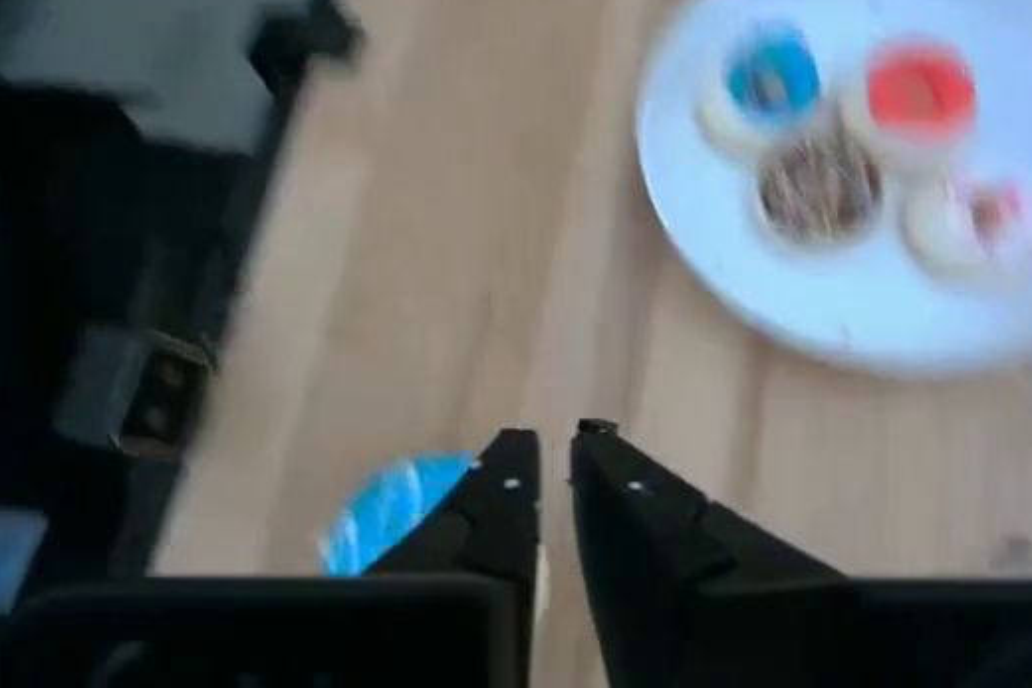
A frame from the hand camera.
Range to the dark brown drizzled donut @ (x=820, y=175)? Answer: 25.5cm.
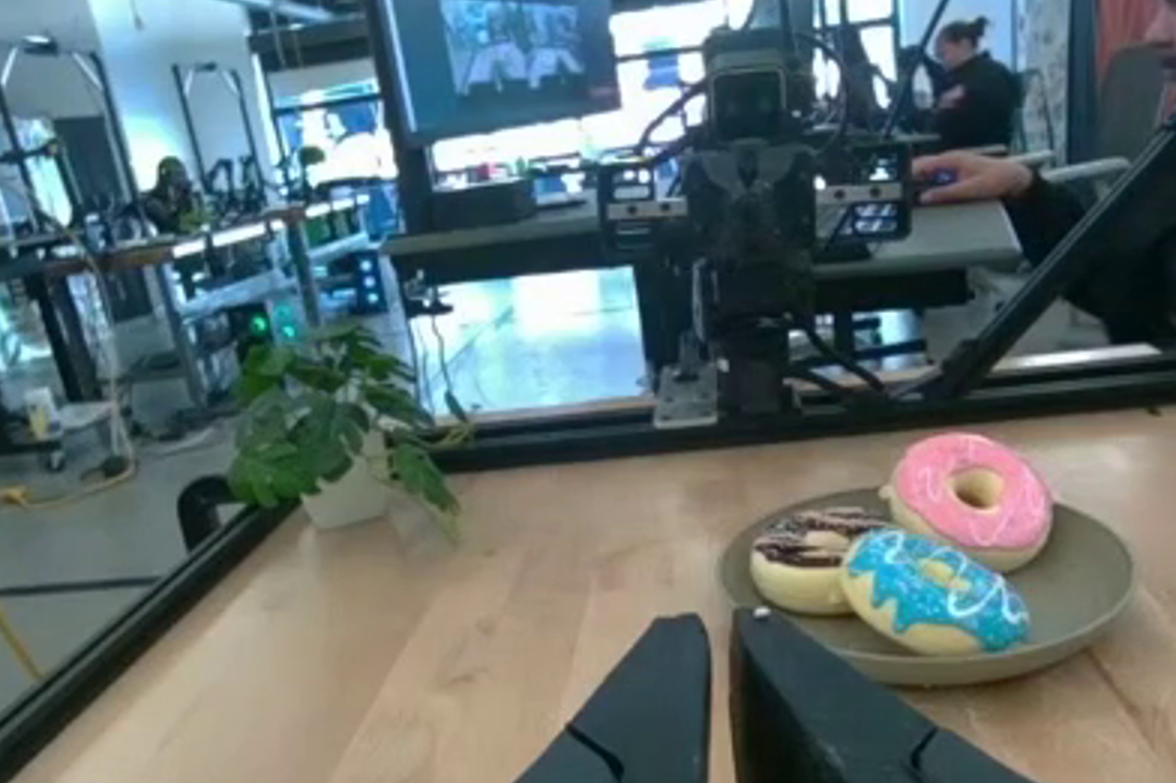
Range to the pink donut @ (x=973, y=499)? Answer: 49.2cm.
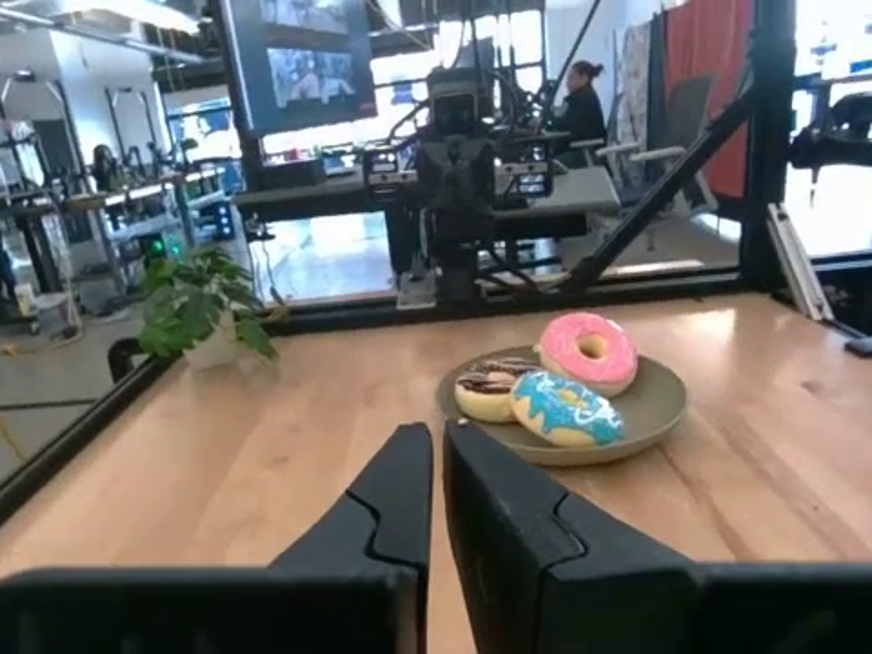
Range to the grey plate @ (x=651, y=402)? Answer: 44.6cm.
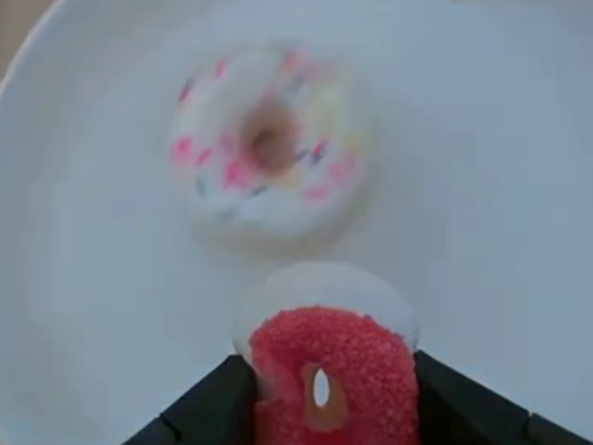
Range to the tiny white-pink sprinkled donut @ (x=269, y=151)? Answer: 12.3cm.
